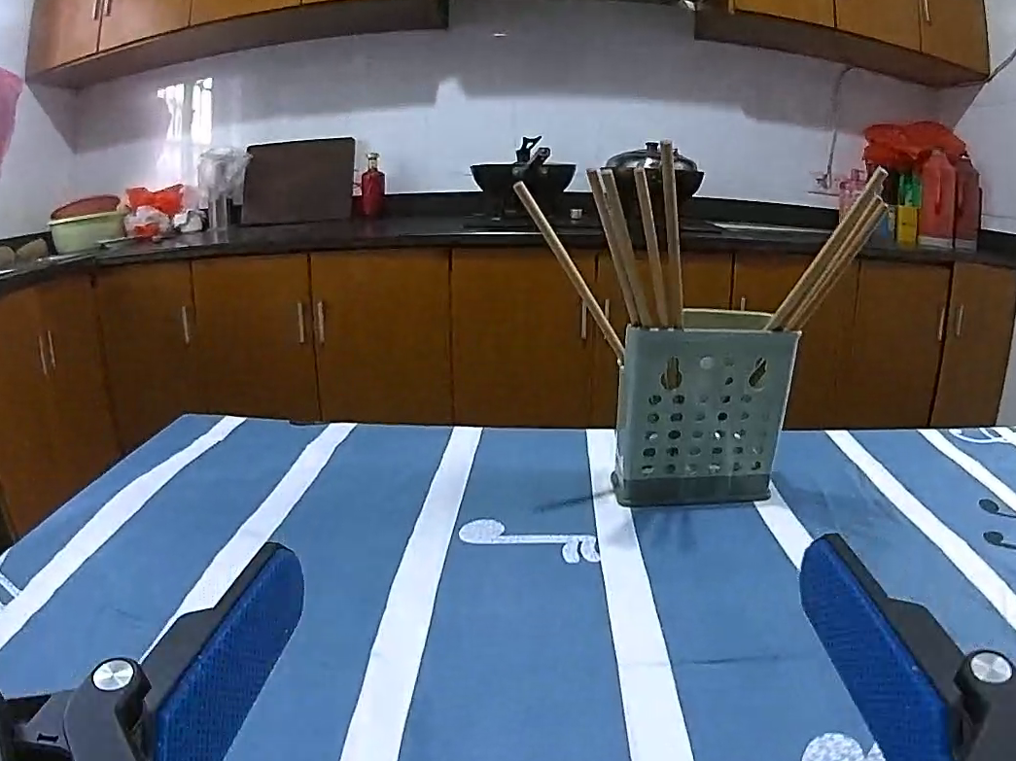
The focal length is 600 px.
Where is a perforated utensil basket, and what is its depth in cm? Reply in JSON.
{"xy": [702, 392], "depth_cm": 43.5}
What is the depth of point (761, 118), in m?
2.002
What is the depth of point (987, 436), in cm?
59.4
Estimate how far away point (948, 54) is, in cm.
160.7
